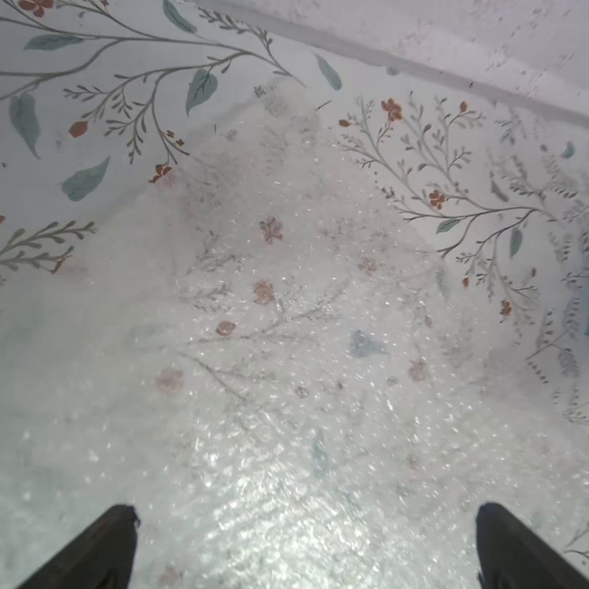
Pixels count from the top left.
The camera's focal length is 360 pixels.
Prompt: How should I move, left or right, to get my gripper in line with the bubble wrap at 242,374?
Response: From what I can see, left.

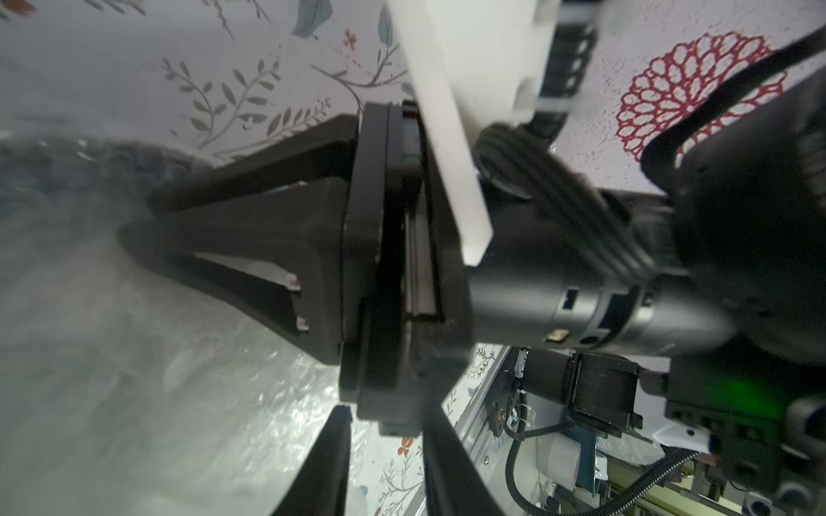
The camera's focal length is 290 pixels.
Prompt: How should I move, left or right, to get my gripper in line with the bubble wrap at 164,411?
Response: From what I can see, left.

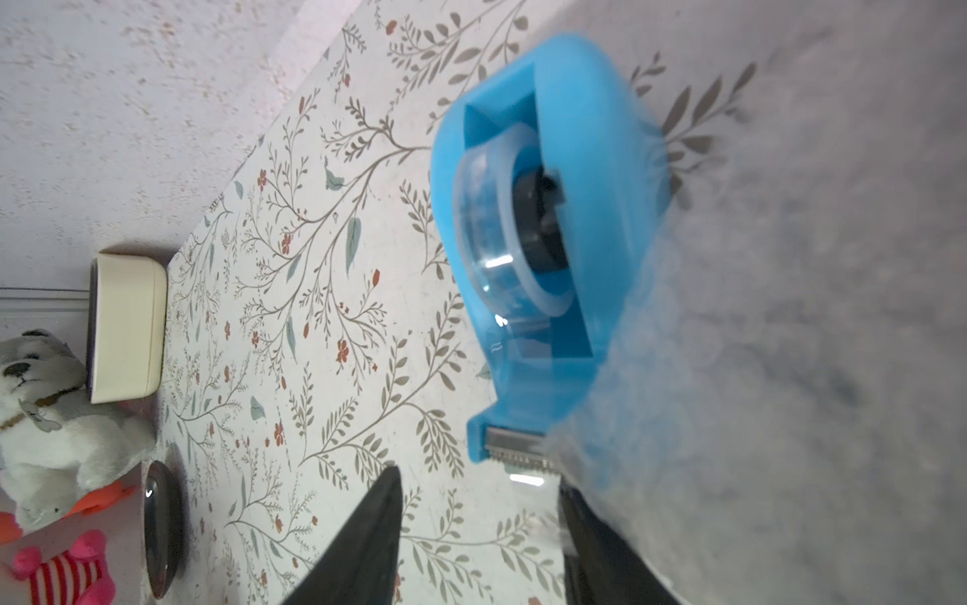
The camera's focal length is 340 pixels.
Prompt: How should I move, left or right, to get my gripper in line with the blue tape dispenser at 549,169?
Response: From what I can see, right.

